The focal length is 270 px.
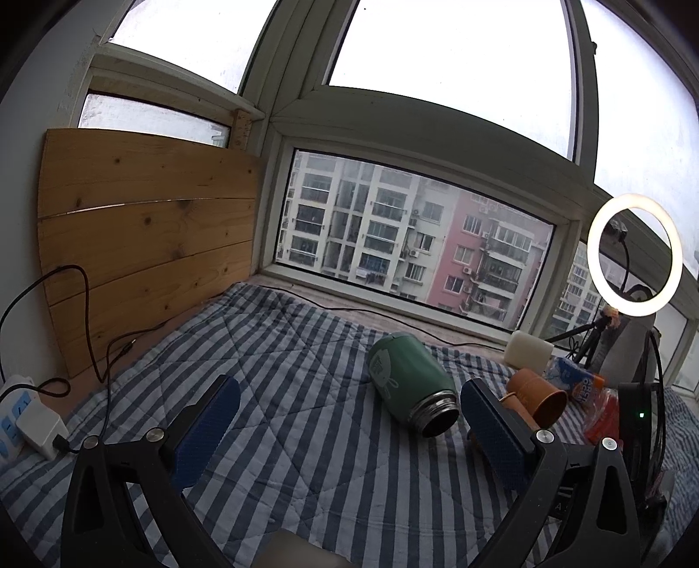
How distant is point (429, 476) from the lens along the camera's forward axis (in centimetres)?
21.0

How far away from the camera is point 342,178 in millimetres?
567

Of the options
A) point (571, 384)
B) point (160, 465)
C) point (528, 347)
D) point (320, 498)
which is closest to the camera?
point (160, 465)

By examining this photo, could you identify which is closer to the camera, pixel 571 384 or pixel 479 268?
pixel 571 384

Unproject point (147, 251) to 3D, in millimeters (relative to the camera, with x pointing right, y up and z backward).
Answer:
(-277, 63, -287)

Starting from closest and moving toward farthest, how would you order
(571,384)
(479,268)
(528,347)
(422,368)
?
(422,368) → (571,384) → (528,347) → (479,268)

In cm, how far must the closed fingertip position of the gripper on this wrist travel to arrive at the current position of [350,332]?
30.3

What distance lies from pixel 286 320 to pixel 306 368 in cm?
12.2

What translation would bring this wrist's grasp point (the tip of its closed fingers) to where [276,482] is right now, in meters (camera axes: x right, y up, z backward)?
(-0.059, -0.114, -0.043)

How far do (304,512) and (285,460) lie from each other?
52mm

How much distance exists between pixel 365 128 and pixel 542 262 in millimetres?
502

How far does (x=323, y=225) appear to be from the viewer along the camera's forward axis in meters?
0.614

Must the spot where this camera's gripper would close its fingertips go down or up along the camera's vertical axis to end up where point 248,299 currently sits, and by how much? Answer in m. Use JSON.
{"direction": "up", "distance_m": 0.032}

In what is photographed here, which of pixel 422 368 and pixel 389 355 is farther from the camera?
pixel 389 355

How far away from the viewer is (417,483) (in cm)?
20.1

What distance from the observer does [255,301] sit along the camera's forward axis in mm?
448

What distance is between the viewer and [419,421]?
9.41 inches

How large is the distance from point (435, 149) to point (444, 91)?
0.512 ft

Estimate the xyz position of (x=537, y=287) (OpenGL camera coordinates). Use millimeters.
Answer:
(446, 24, -531)

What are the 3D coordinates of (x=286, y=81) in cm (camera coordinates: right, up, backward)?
(-14.4, 48.4, -44.5)

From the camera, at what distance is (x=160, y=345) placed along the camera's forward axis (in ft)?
0.905

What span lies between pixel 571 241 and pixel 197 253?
0.759 metres

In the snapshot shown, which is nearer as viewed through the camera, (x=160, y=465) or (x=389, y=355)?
(x=160, y=465)

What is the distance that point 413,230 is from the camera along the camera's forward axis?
578mm

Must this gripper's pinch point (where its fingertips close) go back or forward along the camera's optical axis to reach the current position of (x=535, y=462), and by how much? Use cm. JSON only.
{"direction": "back", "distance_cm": 7.5}

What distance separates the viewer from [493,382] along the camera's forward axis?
382 mm

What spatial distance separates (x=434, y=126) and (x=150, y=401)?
24.40 inches
